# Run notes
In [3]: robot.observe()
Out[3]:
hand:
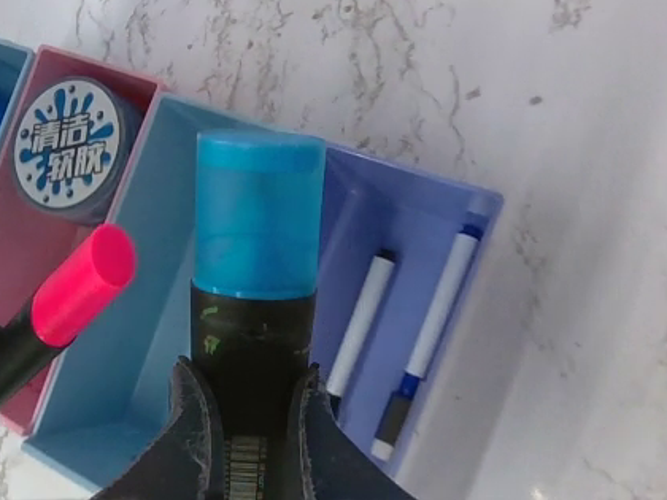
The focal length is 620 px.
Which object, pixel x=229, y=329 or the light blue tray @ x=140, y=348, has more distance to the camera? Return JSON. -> {"answer": "light blue tray @ x=140, y=348"}
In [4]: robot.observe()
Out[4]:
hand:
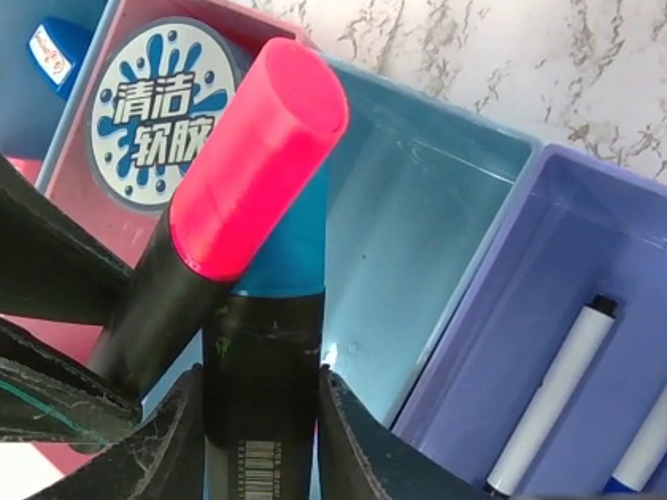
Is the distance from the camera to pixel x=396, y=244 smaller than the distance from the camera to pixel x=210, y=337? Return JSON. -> {"answer": false}
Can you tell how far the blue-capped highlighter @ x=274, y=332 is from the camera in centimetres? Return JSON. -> {"answer_cm": 12.5}
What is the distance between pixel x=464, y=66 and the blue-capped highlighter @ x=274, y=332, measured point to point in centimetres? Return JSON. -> {"answer_cm": 15.5}
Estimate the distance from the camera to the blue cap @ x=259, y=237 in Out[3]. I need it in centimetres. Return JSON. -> {"answer_cm": 11.9}
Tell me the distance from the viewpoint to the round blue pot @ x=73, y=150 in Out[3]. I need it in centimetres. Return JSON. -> {"answer_cm": 27.0}
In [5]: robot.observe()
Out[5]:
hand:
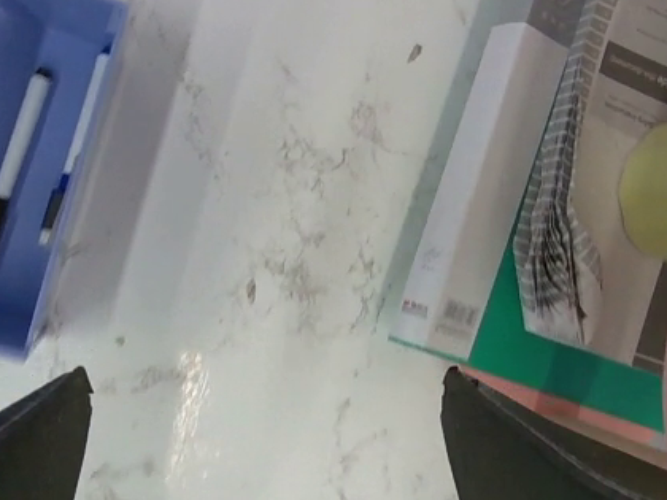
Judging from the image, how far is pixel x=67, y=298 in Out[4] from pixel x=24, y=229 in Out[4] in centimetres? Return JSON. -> {"answer_cm": 2.1}
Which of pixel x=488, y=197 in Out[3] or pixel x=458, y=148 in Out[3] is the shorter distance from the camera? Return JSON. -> {"answer": "pixel x=488, y=197 in Out[3]"}
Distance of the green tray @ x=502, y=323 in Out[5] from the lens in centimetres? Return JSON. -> {"answer_cm": 37.0}
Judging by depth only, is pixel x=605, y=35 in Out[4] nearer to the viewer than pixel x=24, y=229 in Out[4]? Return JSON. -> {"answer": false}
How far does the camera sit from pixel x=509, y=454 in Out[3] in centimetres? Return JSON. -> {"answer_cm": 27.5}
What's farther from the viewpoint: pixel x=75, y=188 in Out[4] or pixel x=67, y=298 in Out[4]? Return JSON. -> {"answer": "pixel x=75, y=188 in Out[4]"}
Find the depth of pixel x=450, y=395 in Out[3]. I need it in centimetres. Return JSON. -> {"answer_cm": 28.6}
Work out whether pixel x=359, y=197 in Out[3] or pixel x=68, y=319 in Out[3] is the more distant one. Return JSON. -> {"answer": "pixel x=359, y=197 in Out[3]"}
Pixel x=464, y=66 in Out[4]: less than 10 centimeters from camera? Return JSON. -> {"answer": false}
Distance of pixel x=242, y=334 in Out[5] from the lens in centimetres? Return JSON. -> {"answer_cm": 36.2}
